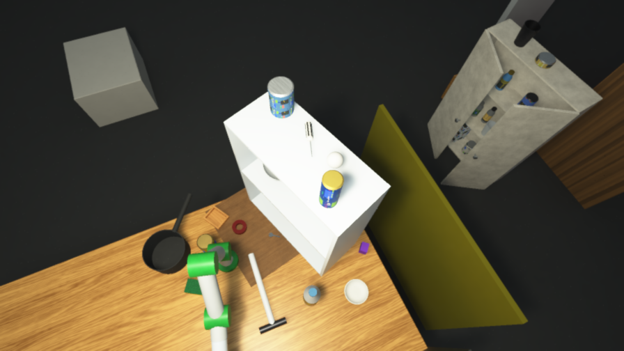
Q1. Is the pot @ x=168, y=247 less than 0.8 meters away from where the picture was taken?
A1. no

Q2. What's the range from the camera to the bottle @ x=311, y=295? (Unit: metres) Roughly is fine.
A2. 1.2 meters

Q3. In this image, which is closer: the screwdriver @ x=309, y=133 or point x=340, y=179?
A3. point x=340, y=179

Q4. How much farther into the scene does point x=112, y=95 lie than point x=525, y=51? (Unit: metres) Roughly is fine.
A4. 0.5 meters

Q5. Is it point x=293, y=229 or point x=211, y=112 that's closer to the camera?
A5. point x=293, y=229

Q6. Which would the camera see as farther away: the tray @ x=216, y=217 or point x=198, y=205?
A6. point x=198, y=205

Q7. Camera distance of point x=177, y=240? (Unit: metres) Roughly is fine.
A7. 1.5 meters

